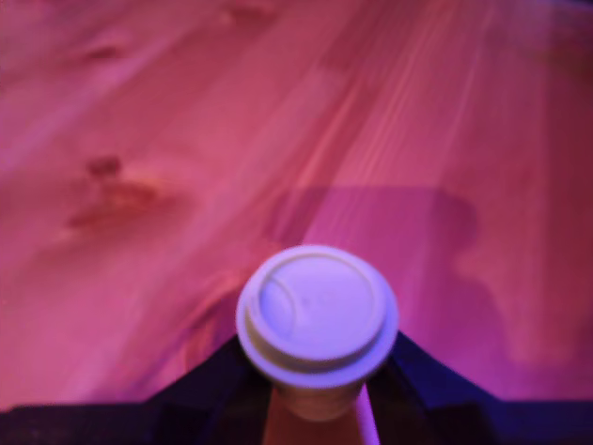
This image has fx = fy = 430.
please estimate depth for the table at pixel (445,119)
Its depth is about 25.8cm.
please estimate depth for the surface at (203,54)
Its depth is about 29.3cm.
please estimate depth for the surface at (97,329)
Its depth is about 15.9cm.
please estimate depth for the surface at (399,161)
Its depth is about 23.0cm.
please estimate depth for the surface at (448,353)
Its depth is about 16.0cm.
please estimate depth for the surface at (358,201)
Its depth is about 20.9cm.
